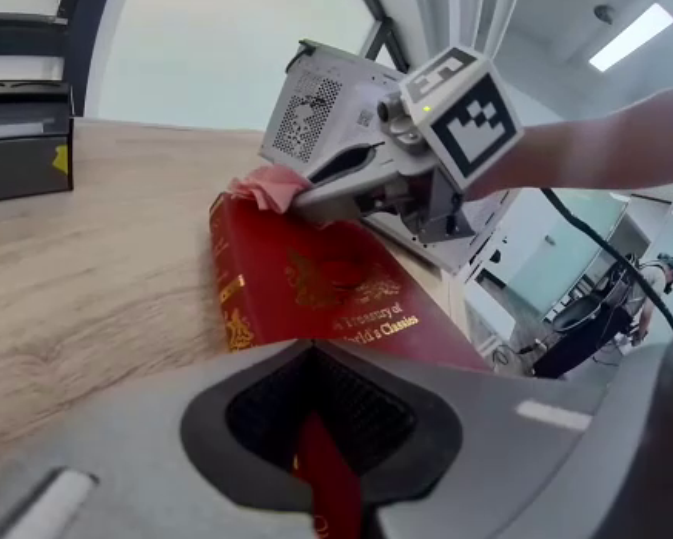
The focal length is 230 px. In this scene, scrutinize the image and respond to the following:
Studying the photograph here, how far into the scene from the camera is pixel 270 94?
975 mm

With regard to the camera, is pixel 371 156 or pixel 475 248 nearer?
pixel 371 156

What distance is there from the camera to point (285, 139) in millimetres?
377

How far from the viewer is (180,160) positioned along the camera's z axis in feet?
0.960

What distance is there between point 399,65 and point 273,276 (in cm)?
284.5

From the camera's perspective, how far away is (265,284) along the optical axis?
14.0 cm

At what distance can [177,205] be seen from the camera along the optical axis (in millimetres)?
218

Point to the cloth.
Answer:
(264, 188)

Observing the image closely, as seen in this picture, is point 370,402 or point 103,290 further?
point 103,290

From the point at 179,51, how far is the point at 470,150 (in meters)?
0.988

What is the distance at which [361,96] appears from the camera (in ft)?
0.982

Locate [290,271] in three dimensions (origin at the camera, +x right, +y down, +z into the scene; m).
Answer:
(-0.030, 0.002, 0.152)

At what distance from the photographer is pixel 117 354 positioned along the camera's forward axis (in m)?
0.101

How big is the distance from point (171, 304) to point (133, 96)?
87.5 cm

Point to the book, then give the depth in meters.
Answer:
(327, 293), 0.153 meters

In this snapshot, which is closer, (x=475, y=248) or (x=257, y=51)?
(x=475, y=248)

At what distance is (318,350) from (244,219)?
0.113 meters

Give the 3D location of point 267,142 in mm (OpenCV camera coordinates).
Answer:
(-133, -246, 393)

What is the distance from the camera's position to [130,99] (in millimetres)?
463
